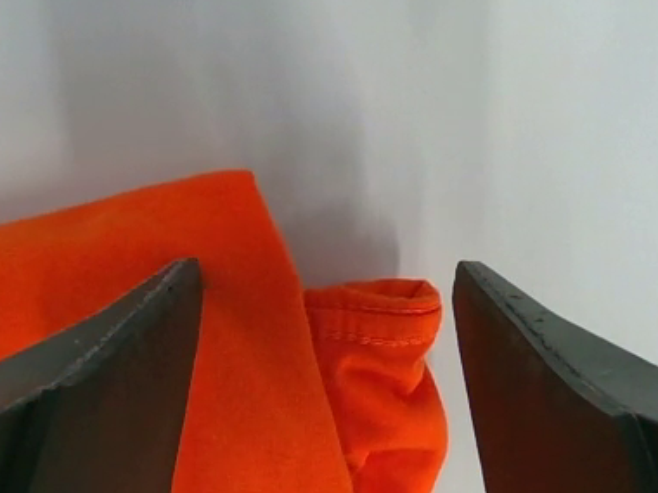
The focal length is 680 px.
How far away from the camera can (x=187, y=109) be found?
0.579ft

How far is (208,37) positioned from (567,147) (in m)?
0.11

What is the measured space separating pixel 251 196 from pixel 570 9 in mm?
104

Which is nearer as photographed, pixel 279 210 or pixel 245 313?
pixel 245 313

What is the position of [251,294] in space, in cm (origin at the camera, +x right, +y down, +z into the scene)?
(-1.8, 1.1, 15.8)

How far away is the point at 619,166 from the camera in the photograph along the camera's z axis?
0.671ft

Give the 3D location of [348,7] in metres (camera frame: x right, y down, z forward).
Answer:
(0.005, -0.063, 0.174)

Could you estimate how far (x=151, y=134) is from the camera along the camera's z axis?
177 mm

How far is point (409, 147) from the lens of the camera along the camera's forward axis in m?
0.19

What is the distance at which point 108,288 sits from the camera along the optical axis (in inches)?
6.10

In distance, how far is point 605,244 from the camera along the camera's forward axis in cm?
21.3

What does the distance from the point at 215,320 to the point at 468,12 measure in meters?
0.10

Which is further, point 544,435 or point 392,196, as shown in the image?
point 392,196

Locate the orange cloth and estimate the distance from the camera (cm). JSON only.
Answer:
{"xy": [272, 435], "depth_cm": 16.0}

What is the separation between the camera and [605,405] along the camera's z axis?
0.241 ft

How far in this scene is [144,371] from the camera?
4.23 inches

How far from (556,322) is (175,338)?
0.07m

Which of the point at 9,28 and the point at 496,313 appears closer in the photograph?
the point at 496,313

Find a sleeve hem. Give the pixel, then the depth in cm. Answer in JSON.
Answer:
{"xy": [376, 305], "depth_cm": 17.1}
